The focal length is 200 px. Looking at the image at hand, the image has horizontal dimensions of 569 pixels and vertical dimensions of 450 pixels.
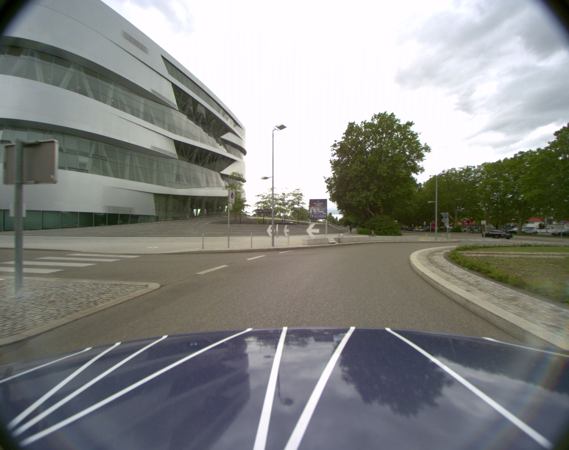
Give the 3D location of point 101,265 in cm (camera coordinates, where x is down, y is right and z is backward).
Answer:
(160, -766, -833)

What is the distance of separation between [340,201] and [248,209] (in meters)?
21.6

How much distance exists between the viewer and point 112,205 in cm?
4271

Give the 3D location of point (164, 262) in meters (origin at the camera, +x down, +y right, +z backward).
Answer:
(1.61, -5.62, -9.31)

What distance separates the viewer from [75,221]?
1508 inches

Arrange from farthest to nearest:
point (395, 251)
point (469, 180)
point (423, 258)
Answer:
point (469, 180) → point (395, 251) → point (423, 258)

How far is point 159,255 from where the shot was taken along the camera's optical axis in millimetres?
10926

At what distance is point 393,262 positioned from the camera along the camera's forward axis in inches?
387

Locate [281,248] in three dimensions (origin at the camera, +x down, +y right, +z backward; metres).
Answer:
(1.46, -0.32, -14.02)

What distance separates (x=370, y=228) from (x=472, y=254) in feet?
88.8

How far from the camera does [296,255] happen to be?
39.4 ft

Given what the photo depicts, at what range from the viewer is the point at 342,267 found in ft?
27.7

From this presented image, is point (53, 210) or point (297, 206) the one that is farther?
point (297, 206)

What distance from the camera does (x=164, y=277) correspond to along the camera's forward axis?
6642mm

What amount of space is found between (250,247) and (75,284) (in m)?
8.88

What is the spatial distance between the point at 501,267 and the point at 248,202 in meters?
51.2

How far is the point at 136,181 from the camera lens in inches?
1832

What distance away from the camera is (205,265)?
27.7ft

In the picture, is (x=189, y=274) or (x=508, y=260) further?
(x=508, y=260)

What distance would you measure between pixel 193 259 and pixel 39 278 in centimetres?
488

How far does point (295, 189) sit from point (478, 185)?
53.1 m

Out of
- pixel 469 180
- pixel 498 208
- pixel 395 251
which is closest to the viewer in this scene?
pixel 395 251

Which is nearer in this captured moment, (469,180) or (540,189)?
(540,189)
